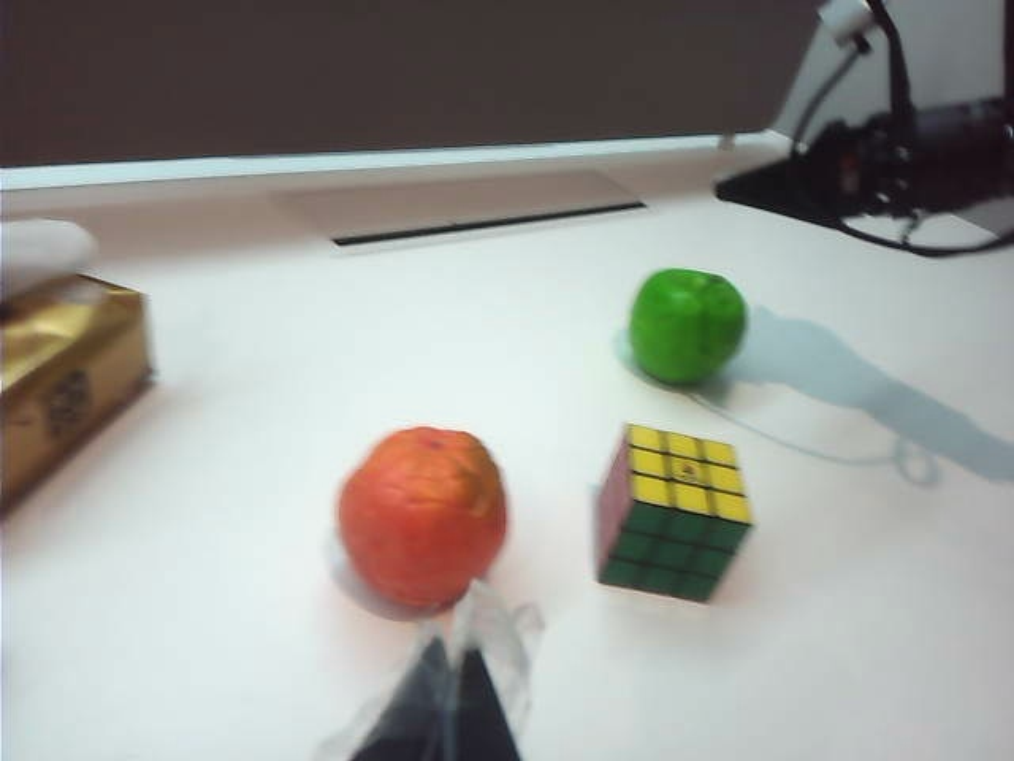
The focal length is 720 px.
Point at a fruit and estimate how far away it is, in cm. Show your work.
Pixel: (420, 514)
Opposite edges: (362, 577), (487, 452)
Apparent size = √((487 − 362)² + (577 − 452)²) = 177 px
True size ≈ 7.3 cm
Depth = focal length × true size ÷ apparent size = 720 × 7.3 ÷ 177 = 29.7 cm
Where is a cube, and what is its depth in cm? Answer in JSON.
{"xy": [674, 508], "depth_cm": 32.2}
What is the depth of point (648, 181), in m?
0.858
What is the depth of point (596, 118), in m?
0.846
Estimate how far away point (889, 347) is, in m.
0.633
